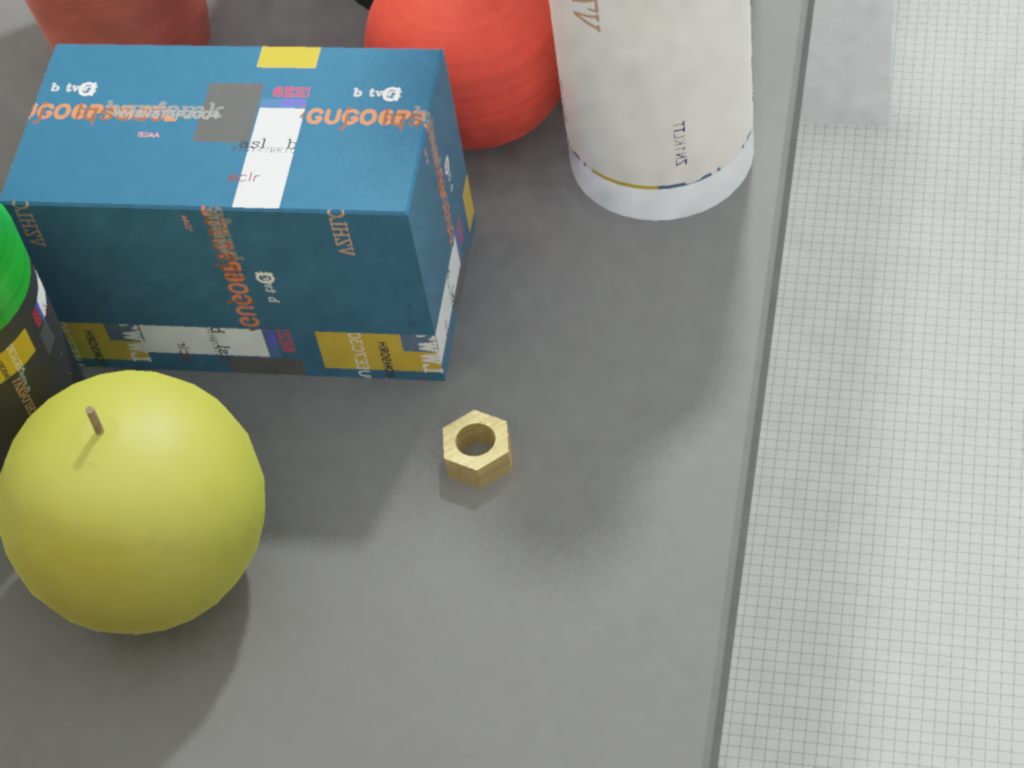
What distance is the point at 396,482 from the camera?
0.626 metres

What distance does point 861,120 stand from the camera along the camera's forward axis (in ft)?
5.379

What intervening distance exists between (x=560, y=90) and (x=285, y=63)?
0.333ft

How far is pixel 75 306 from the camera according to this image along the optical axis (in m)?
0.640

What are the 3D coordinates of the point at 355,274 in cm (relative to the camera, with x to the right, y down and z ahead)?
(-4.6, -3.2, 60.9)

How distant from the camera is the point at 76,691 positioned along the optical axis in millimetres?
595

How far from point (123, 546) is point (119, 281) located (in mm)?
105

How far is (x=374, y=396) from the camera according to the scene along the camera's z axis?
647 mm

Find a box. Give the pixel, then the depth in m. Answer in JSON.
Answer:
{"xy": [248, 208], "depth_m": 0.592}

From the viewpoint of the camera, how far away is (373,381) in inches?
25.61

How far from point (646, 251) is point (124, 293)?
0.166 meters

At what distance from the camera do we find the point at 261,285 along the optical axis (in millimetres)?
619

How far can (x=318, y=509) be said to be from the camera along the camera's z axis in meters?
0.623

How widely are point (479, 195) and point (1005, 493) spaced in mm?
822

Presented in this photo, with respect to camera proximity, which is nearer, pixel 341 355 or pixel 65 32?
pixel 341 355

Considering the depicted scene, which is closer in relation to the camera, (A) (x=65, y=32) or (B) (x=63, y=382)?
(B) (x=63, y=382)

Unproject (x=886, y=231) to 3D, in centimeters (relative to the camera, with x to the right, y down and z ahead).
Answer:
(28.4, -11.6, 157.5)

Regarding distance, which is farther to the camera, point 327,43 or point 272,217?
point 327,43
